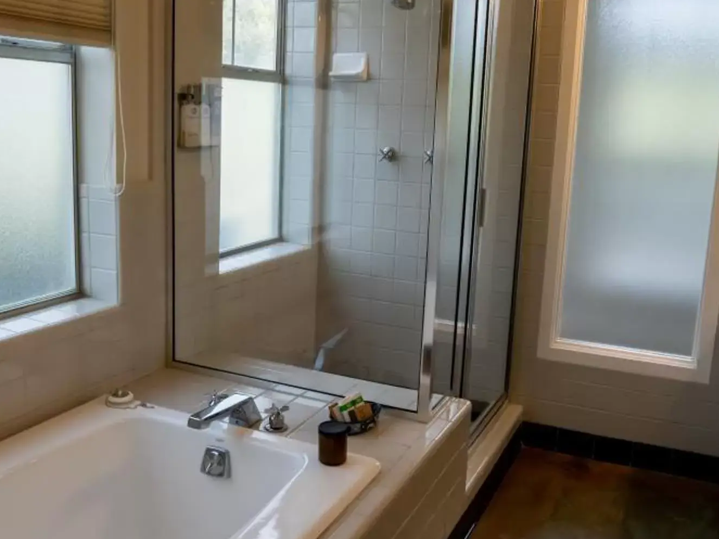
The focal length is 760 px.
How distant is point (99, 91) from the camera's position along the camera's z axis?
84.4 inches

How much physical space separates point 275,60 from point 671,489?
2.22m

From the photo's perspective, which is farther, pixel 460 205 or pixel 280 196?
pixel 280 196

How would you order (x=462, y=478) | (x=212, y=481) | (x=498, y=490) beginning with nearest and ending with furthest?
(x=212, y=481) → (x=462, y=478) → (x=498, y=490)

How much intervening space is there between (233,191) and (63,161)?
714 millimetres

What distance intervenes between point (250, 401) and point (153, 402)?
303 millimetres

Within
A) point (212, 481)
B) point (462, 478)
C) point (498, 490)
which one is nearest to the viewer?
point (212, 481)

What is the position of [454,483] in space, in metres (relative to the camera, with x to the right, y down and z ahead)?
(0.28, 0.64, 2.28)

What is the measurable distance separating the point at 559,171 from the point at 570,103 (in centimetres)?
26

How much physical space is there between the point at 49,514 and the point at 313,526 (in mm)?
688

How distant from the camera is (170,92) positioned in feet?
7.64

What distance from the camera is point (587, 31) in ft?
9.86

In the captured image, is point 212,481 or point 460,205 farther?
point 460,205

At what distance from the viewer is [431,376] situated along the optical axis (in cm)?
228

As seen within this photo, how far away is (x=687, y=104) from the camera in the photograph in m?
2.91

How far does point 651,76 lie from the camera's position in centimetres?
294

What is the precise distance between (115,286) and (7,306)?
301mm

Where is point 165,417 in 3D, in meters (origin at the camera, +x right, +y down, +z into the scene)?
(-0.53, 0.40, 2.07)

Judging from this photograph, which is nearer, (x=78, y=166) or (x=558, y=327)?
(x=78, y=166)

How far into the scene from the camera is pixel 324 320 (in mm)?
3124

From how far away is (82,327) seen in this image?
83.4 inches

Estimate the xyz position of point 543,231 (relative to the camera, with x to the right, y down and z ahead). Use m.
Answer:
(0.74, -0.15, 3.04)

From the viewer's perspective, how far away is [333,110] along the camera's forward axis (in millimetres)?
3021
